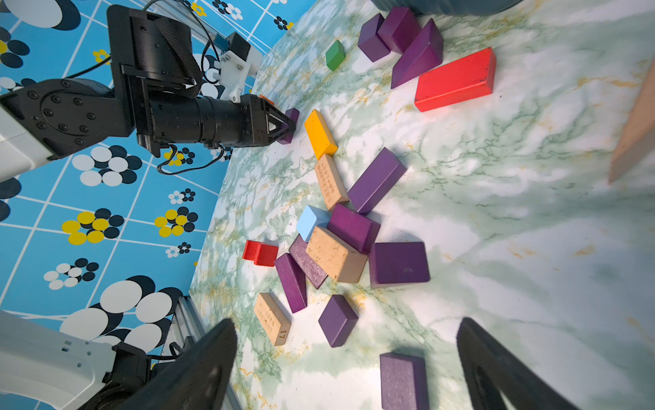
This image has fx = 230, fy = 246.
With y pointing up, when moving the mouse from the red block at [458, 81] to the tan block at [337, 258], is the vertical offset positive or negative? Negative.
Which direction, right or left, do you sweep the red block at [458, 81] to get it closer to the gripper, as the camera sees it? Left.
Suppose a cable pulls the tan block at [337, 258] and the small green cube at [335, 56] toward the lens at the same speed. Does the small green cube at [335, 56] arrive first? No.
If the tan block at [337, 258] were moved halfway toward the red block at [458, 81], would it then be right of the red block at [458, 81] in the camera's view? No.
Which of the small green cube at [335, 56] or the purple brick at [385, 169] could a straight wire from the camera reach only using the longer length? The small green cube.
